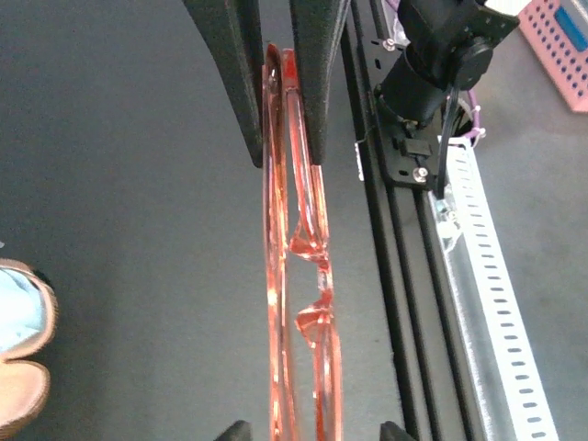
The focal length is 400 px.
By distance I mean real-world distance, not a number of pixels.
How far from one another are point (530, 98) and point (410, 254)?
33.9 centimetres

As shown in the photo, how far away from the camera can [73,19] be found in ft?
1.172

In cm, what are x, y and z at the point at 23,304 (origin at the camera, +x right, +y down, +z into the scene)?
(-14.7, 4.6, 22.3)

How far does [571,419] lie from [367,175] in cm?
27.5

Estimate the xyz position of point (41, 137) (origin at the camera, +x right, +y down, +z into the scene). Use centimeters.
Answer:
(-18.5, -6.1, 30.1)

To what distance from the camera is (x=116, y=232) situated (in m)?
0.286

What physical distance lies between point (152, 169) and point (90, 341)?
0.132 m

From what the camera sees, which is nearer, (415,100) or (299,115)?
(299,115)

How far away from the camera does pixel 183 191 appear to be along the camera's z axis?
31.6 centimetres

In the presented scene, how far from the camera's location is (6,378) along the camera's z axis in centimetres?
21.4

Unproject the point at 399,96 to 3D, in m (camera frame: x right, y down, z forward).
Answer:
(0.102, -0.121, 0.389)

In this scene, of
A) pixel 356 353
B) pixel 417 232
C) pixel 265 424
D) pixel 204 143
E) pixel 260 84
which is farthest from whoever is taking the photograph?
pixel 417 232

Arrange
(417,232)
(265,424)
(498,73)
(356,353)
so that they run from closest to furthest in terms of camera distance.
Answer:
(265,424) → (356,353) → (417,232) → (498,73)

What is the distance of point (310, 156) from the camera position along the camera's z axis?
11.6 centimetres

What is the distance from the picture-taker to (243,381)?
26.6cm

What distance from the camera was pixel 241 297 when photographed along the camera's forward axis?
292mm

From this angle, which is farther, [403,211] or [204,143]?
[403,211]

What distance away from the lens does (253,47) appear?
0.103 metres

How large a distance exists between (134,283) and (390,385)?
0.646 feet

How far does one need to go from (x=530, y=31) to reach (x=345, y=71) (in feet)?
1.168

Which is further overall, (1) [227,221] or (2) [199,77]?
(2) [199,77]

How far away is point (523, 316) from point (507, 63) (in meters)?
0.376

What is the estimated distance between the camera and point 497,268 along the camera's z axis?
0.373 metres
